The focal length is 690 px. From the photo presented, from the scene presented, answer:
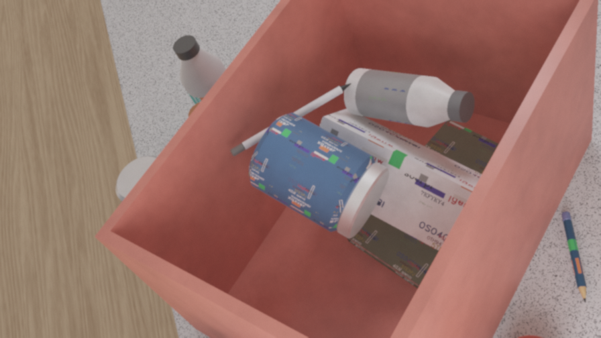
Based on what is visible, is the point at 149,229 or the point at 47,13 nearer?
the point at 149,229

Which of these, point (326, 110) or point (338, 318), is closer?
point (338, 318)

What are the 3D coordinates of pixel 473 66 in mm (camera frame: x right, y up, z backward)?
(194, 115, -770)

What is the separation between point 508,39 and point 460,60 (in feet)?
0.256

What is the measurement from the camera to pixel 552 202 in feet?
2.346

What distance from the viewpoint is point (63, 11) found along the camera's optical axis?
2.715 m

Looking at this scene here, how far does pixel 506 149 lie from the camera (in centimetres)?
54.4

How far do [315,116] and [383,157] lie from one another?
0.176 metres

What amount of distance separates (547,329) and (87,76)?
2079mm

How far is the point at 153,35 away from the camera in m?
1.132

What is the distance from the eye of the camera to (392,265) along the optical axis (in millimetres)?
743

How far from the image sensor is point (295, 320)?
75.8cm

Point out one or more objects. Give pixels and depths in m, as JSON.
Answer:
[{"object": "jar", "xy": [317, 174], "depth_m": 0.628}, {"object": "bottle", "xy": [406, 98], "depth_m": 0.677}, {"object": "pen", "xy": [299, 113], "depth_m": 0.709}, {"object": "pencil", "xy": [574, 254], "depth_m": 0.699}]

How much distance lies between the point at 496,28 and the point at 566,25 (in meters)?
0.110

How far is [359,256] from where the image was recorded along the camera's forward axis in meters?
0.779

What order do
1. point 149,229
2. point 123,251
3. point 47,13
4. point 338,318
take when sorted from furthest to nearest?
1. point 47,13
2. point 338,318
3. point 149,229
4. point 123,251

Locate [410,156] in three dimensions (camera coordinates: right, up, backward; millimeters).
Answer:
(109, 12, -682)

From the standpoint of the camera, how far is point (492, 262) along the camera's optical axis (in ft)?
1.965
